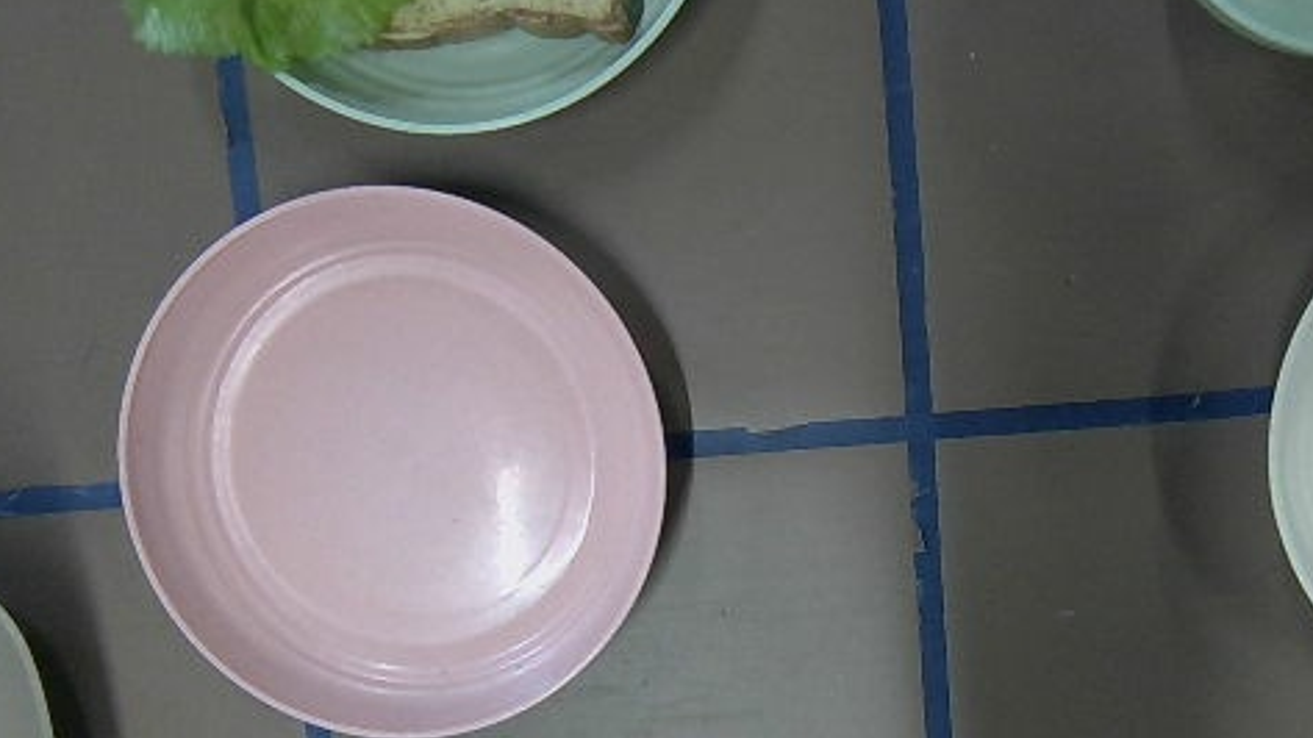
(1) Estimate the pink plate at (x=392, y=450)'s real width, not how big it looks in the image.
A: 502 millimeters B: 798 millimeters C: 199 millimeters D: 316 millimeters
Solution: C: 199 millimeters
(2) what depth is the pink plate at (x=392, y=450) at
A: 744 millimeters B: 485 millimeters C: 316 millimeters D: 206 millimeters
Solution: B: 485 millimeters
